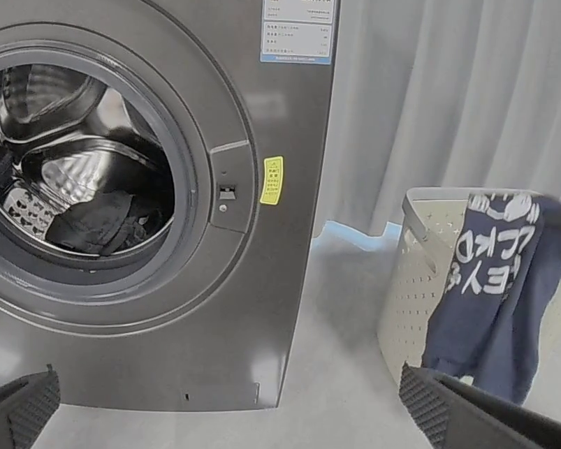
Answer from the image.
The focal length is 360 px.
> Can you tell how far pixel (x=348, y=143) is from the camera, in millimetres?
1042 millimetres.
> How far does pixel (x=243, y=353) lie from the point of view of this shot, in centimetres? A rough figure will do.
53 centimetres.
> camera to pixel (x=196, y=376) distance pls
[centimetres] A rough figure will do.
55 centimetres.
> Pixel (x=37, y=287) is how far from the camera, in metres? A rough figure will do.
0.41 metres.
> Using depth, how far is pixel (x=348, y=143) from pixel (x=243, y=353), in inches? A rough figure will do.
28 inches.
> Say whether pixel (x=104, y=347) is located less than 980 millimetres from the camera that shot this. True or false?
True.
